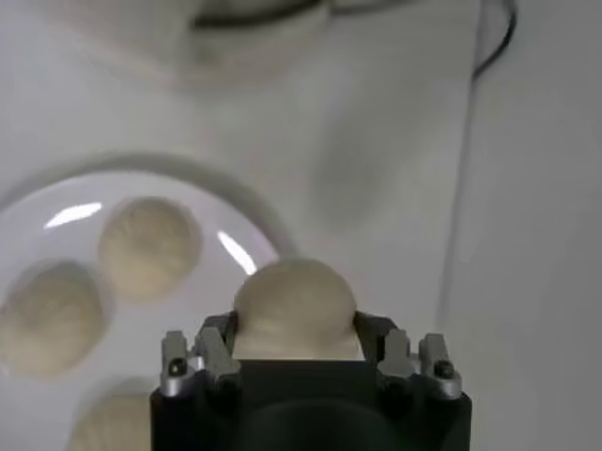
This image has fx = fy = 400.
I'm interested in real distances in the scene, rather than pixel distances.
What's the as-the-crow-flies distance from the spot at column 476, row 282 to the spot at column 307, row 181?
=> 25.4 centimeters
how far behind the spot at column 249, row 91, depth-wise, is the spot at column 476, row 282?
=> 7.6 centimeters
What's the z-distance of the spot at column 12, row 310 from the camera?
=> 35.8 centimeters
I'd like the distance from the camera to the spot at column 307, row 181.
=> 46.1 centimeters
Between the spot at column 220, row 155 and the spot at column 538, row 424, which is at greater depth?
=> The spot at column 538, row 424
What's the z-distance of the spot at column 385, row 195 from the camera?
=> 49.0 centimeters
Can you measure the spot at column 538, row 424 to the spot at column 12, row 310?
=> 63.9 centimeters
